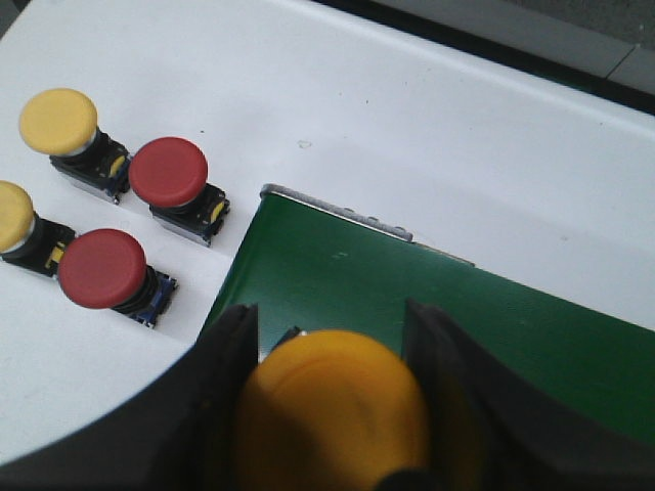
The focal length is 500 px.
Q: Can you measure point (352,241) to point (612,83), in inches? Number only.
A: 9.8
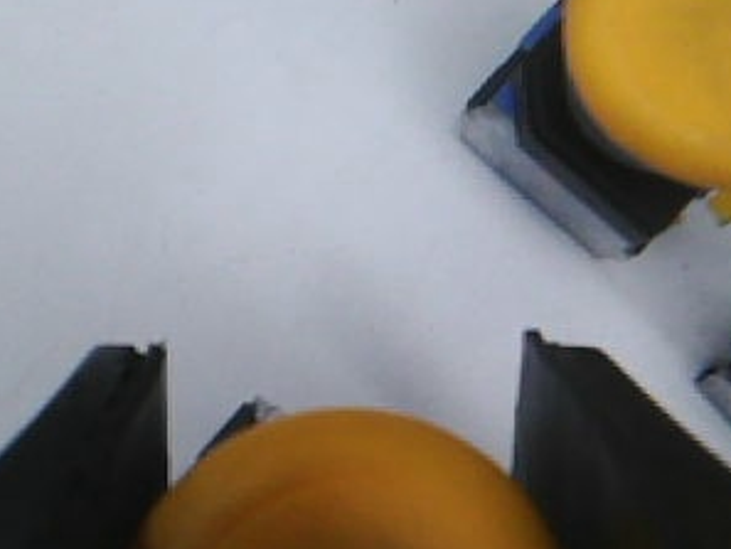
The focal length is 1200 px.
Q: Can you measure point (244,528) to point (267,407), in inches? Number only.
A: 3.8
